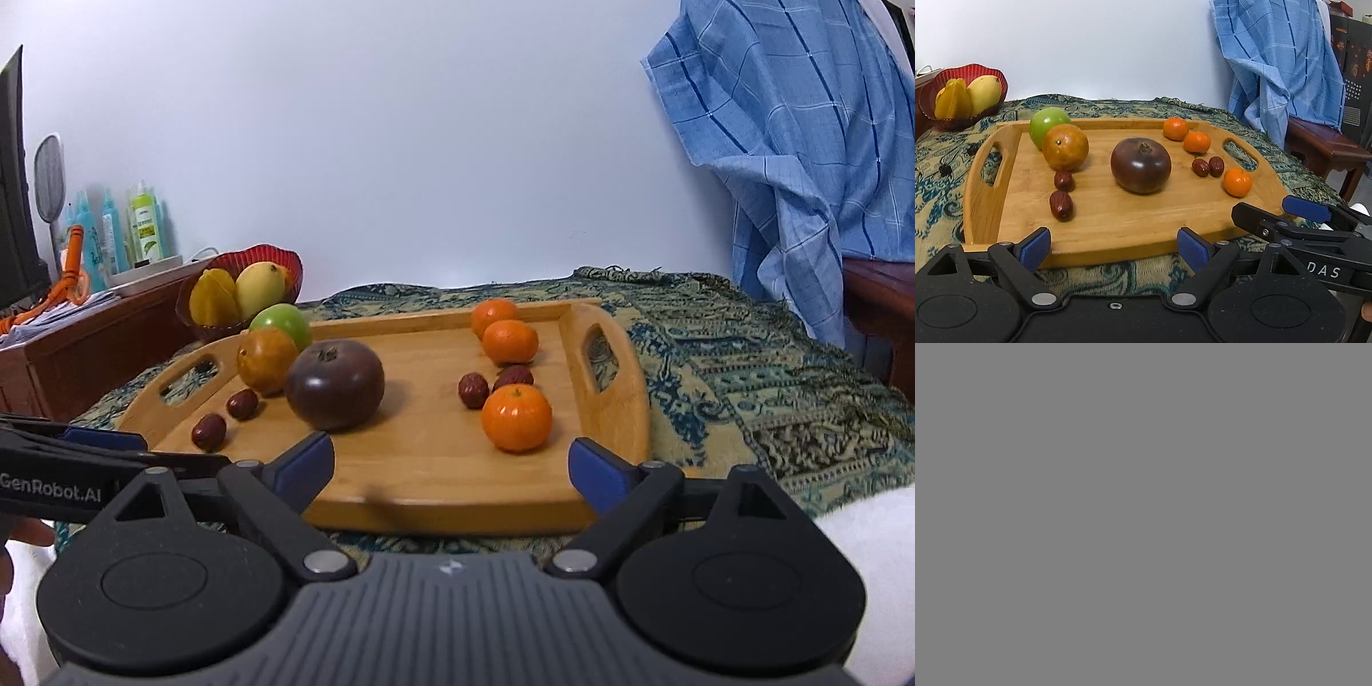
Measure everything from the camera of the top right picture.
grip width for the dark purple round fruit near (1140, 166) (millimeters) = 65
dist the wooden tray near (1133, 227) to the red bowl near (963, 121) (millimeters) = 397
